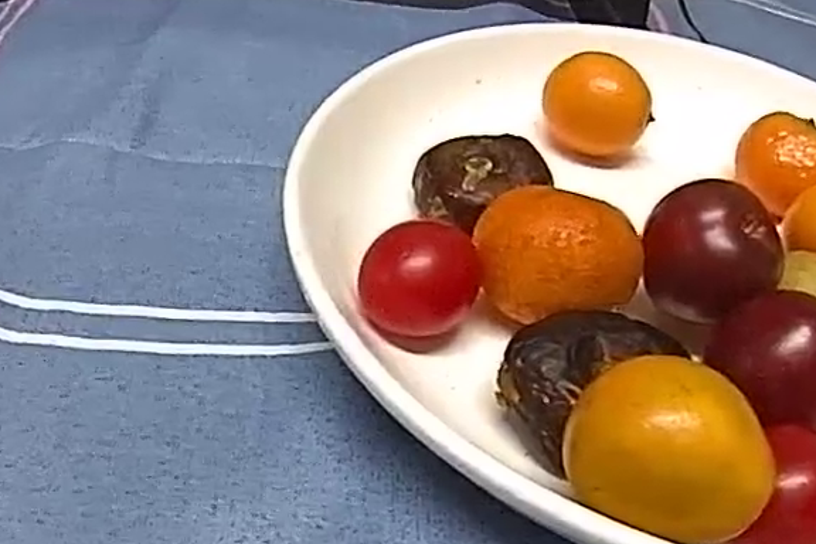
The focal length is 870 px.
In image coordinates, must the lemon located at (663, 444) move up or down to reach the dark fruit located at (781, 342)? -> up
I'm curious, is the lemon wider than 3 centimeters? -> yes
